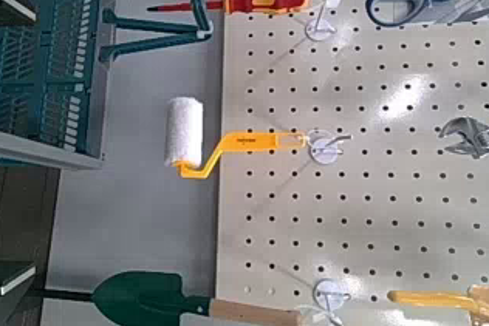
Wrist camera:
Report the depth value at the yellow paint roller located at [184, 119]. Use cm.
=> Roughly 37.8 cm
